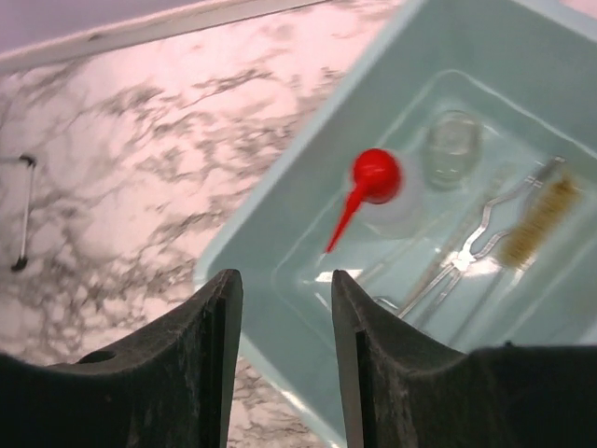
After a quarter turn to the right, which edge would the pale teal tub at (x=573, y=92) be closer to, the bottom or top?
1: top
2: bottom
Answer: 2: bottom
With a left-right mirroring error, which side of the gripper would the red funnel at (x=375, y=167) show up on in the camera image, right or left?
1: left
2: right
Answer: 1: left
